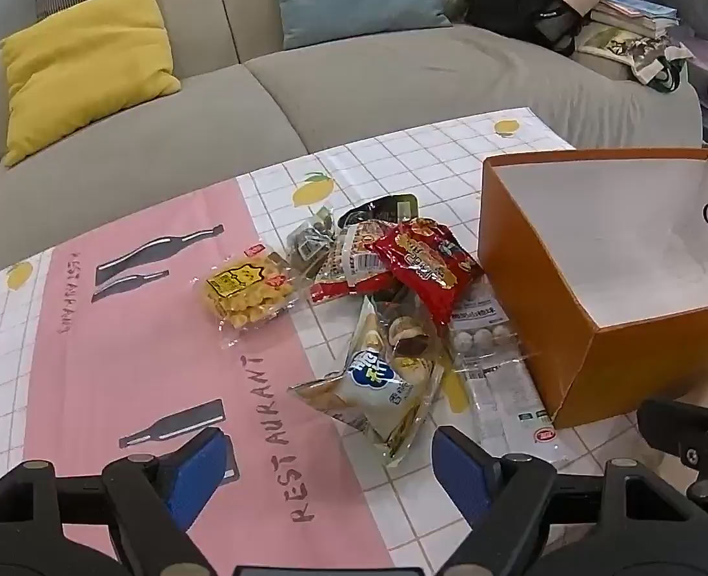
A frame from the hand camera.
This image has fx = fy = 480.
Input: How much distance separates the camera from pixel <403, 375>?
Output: About 0.338 m.
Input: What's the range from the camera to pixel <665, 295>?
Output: Depth: 0.421 m.
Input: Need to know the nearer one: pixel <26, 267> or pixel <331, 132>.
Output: Pixel <26, 267> is closest.
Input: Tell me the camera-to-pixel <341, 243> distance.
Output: Depth: 0.439 m.
